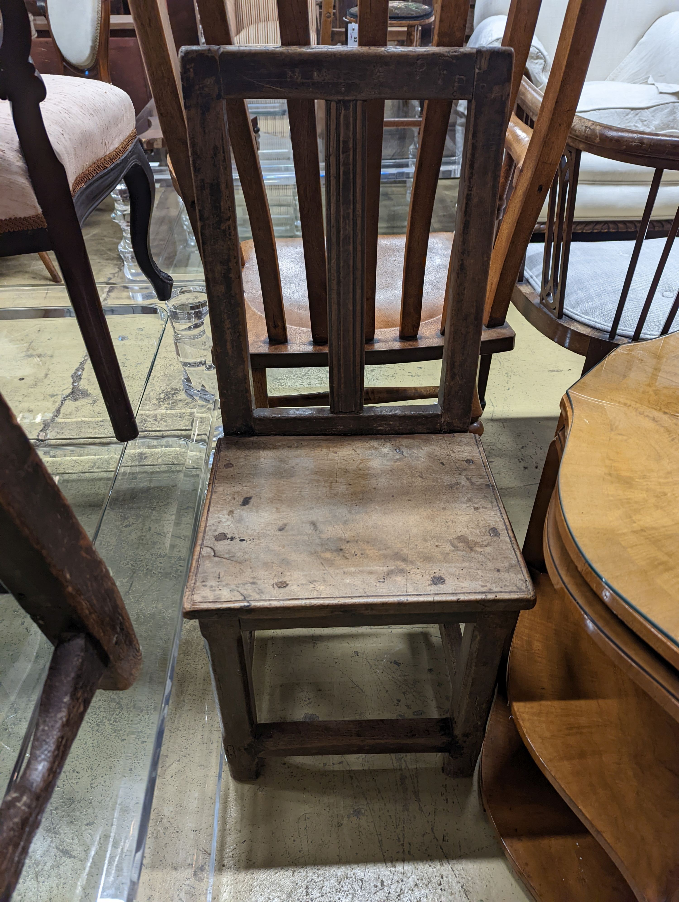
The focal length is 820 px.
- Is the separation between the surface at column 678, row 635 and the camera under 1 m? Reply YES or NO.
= YES
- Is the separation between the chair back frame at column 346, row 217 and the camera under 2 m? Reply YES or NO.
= YES
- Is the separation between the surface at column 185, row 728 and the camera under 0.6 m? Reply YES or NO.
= NO
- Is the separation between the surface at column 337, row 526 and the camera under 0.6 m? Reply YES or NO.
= NO
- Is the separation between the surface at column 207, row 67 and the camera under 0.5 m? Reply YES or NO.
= NO
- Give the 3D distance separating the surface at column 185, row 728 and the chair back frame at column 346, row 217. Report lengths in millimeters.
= 699
